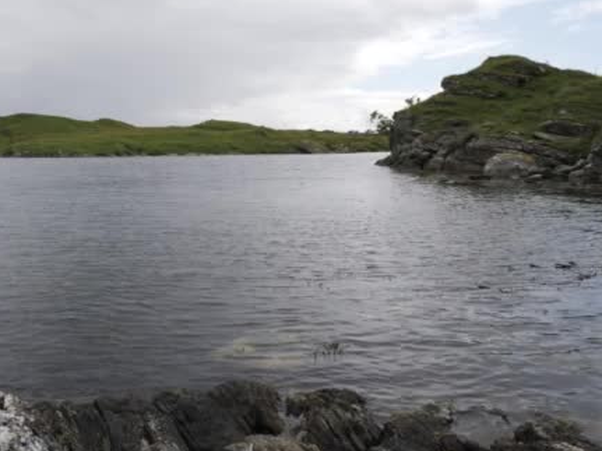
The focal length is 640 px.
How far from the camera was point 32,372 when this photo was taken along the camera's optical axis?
18.5 metres

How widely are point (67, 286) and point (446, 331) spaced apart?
16.6 m

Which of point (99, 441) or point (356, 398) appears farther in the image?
point (356, 398)

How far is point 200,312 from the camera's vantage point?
2486 cm

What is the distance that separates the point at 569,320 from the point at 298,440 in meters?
14.4

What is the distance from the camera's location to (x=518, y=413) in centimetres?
1619

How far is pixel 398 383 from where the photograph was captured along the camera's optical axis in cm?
1810

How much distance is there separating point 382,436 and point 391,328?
926 centimetres

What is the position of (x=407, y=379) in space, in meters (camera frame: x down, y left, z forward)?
(4.36, -3.01, 18.41)

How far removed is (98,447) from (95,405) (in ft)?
4.44

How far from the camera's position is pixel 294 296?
90.2 feet

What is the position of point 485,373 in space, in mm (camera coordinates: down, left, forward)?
(4281, -5322, 18818)

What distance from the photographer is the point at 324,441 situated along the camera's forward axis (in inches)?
540

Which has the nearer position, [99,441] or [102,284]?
[99,441]

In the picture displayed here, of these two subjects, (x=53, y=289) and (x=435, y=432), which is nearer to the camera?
(x=435, y=432)

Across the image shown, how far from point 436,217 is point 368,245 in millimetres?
14350

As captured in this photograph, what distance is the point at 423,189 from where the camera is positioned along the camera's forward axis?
263 ft

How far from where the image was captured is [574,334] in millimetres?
22498

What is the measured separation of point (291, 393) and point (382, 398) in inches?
94.9

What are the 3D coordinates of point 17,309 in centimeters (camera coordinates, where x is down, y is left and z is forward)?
(327, 1107, 2476)

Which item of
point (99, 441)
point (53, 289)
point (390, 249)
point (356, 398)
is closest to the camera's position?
point (99, 441)

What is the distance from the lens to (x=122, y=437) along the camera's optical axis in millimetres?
13014

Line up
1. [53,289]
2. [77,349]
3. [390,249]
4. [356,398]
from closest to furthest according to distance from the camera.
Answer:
1. [356,398]
2. [77,349]
3. [53,289]
4. [390,249]
